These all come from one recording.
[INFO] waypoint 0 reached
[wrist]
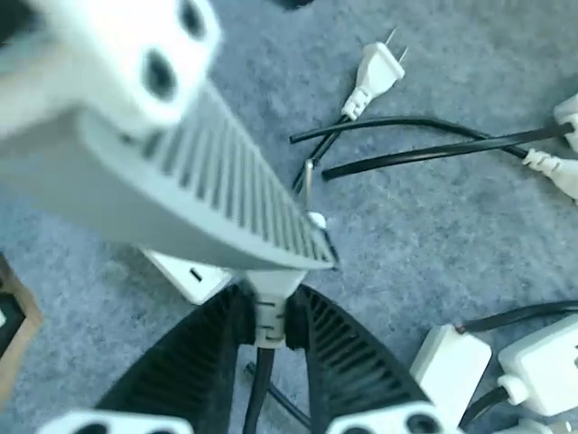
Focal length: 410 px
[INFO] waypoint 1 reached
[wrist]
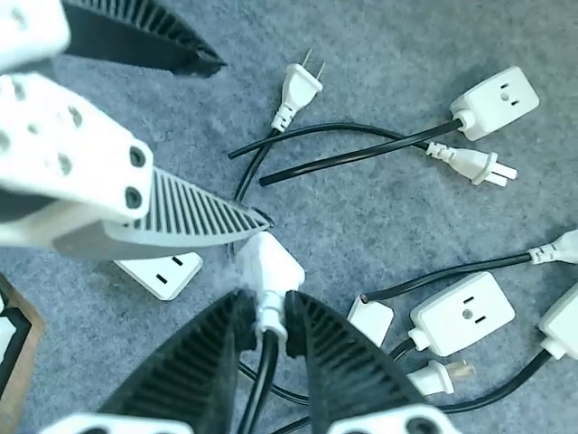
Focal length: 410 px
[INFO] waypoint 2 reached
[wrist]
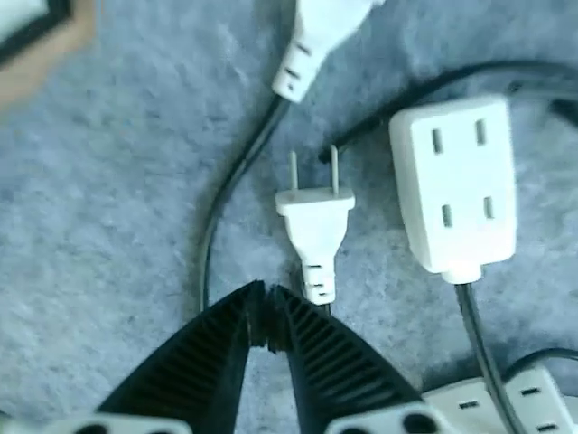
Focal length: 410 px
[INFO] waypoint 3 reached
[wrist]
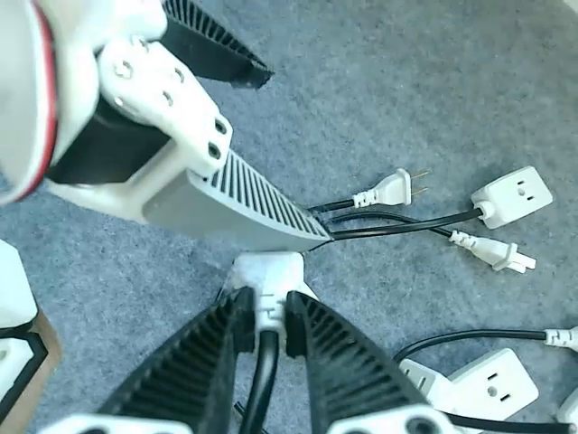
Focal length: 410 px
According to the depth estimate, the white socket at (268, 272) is 134 millimetres from the camera.
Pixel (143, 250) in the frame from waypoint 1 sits 114 millimetres from the camera.
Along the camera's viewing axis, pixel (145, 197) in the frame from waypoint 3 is 112 millimetres out.
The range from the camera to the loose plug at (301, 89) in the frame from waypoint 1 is 241 millimetres.
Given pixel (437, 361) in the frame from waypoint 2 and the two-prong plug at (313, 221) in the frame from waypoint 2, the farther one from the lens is pixel (437, 361) in the frame from waypoint 2.
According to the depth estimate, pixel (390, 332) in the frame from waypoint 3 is 243 millimetres from the camera.
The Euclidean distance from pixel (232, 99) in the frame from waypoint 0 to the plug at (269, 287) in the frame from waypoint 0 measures 121 millimetres.
